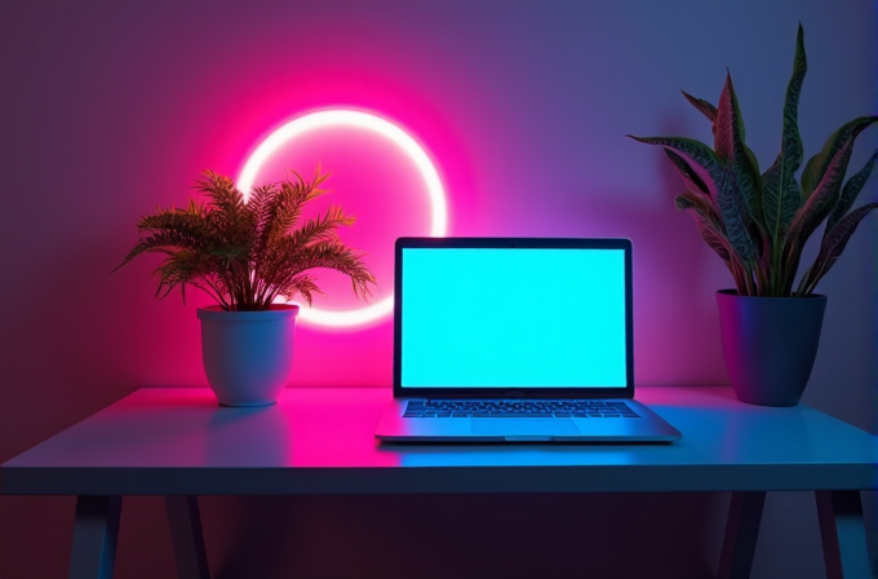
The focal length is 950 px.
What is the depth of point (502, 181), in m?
1.362
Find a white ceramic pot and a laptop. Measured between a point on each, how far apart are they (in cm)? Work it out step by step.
White ceramic pot: at (248, 353), depth ≈ 121.2 cm
Laptop: at (514, 341), depth ≈ 127.4 cm
Gap in the image plane ≈ 34.4 cm
Depth gap = 127.4 - 121.2 = 6.2 cm
Total distance = √(gap in the image plane² + depth gap²) = √(34.4² + 6.2²) = 35.0 cm
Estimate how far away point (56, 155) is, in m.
1.339
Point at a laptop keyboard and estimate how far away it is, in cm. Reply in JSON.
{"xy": [519, 410], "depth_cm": 118.6}
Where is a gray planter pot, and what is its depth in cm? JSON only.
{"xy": [770, 345], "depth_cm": 122.5}
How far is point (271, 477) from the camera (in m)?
1.007
